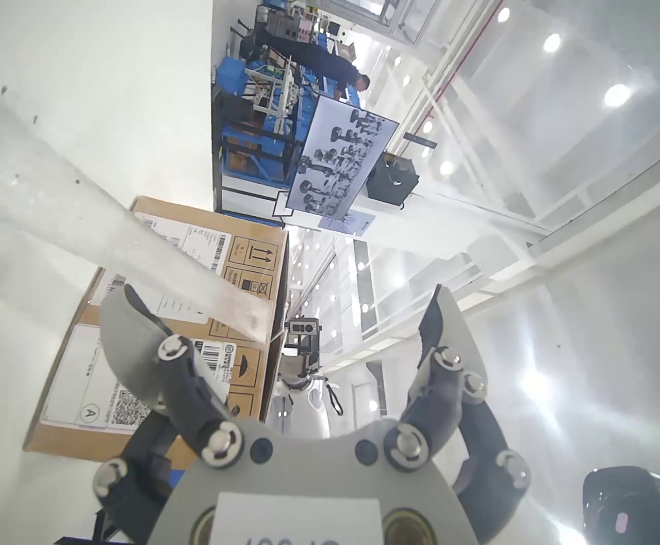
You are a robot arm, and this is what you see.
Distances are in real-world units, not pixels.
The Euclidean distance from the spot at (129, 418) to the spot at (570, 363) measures 5.41 m.
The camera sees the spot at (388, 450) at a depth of 0.05 m.
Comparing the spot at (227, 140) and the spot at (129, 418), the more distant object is the spot at (227, 140).
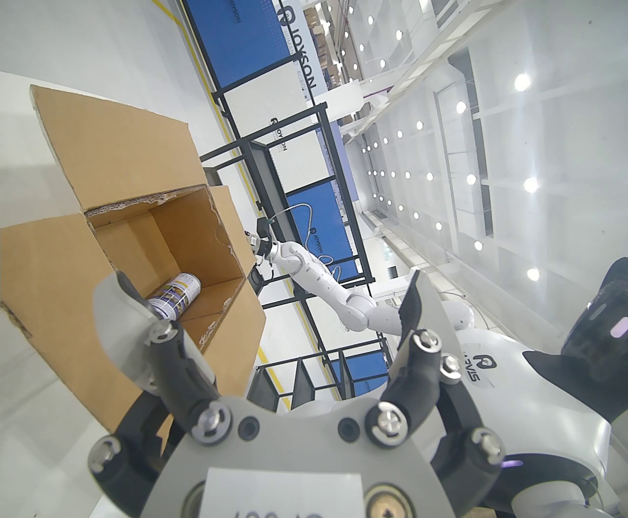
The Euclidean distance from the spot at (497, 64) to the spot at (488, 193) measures 2.07 m.
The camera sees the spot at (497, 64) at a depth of 3.26 m.
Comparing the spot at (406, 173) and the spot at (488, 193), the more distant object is the spot at (406, 173).
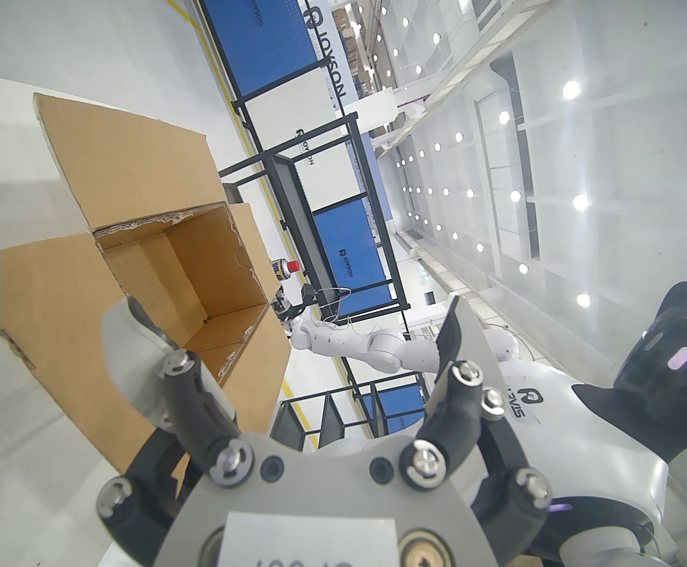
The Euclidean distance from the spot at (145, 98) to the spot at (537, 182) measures 5.25 m.
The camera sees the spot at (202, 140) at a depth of 0.45 m.
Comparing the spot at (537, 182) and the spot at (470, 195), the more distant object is the spot at (470, 195).
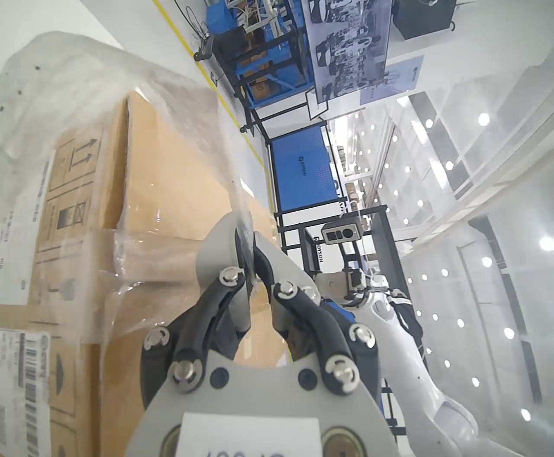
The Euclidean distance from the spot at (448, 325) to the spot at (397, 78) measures 5.27 m.
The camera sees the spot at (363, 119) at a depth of 4.33 m.
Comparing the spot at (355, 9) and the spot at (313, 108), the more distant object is the spot at (313, 108).
